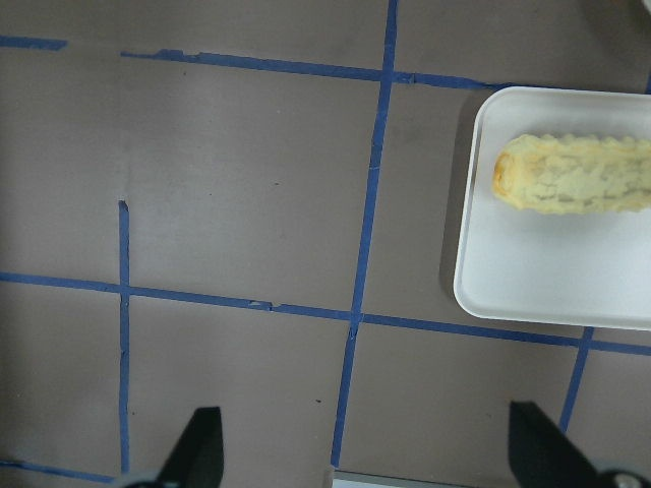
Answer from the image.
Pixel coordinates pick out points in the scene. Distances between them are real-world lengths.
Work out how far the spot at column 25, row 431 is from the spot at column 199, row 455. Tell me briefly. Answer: Somewhere around 22.3 in.
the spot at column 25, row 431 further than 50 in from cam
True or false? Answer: false
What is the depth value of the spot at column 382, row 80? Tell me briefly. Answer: Maybe 17.1 in.
